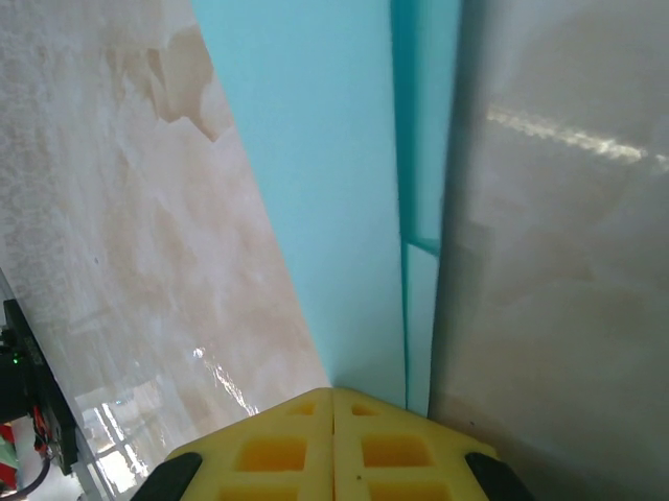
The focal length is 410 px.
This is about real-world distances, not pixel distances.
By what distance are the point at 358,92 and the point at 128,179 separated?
122mm

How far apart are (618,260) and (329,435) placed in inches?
1.99

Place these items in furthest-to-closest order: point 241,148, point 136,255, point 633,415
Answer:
1. point 136,255
2. point 241,148
3. point 633,415

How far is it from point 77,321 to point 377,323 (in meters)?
0.240

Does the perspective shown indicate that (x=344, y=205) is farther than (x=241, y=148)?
No

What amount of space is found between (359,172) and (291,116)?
20 mm

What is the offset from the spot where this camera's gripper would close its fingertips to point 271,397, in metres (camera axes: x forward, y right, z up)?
(0.020, -0.018, -0.004)

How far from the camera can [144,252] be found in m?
0.157

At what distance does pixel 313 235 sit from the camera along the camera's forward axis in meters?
0.083

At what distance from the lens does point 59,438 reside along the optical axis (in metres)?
0.333

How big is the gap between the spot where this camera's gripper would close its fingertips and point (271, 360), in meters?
0.025

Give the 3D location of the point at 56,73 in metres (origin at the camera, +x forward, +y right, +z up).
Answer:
(0.194, -0.133, 0.087)

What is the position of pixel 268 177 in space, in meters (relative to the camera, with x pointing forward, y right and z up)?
(0.090, -0.015, 0.017)

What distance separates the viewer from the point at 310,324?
0.295 ft

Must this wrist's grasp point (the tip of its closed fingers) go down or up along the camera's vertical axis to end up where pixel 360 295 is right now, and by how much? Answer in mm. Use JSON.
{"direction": "up", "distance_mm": 28}

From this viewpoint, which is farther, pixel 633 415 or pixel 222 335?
pixel 222 335

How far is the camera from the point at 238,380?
0.124 metres

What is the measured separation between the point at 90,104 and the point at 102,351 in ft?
0.422

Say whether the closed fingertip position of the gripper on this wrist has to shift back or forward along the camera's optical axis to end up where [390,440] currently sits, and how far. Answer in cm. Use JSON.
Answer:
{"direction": "back", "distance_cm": 2.3}

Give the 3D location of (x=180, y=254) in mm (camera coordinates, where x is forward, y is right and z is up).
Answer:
(136, -51, 0)

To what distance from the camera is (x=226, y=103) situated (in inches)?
4.11

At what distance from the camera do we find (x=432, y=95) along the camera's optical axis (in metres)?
0.061

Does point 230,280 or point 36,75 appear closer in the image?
point 230,280

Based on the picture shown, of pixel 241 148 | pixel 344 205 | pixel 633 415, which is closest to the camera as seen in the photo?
pixel 633 415

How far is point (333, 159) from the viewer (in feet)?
0.244

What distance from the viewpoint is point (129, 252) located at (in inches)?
6.64
